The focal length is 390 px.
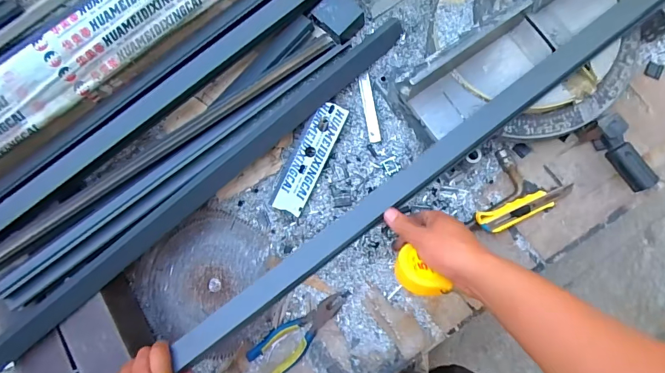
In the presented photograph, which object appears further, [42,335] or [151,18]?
[151,18]

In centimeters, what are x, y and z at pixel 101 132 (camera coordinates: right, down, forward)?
(-40.2, -9.5, 67.3)

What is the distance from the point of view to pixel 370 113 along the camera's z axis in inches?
27.28

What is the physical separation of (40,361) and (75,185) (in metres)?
0.28

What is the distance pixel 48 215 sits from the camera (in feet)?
2.04

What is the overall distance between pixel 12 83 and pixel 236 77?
1.172ft

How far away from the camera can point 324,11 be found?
69.3 cm

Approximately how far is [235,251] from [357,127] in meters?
0.32

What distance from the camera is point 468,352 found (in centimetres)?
125.3

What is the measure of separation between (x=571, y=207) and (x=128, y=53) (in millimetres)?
796

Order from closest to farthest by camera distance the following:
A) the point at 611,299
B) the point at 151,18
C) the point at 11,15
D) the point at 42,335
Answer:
the point at 42,335
the point at 151,18
the point at 11,15
the point at 611,299

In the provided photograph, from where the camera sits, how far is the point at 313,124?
2.237 ft

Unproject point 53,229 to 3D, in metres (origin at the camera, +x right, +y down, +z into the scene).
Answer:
(-0.445, 0.069, 0.616)

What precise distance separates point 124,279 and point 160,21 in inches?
17.93

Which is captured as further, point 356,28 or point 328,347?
point 356,28

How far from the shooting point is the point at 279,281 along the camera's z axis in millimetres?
566

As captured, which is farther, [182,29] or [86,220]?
[182,29]

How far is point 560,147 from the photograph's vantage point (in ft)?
2.17

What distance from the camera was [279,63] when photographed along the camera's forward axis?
27.92 inches

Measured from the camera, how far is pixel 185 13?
674mm

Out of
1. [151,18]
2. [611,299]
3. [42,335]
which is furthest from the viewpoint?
[611,299]

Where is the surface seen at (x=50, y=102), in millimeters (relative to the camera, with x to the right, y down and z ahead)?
(-476, -142, 653)

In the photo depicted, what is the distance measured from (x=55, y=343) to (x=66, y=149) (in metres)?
0.32
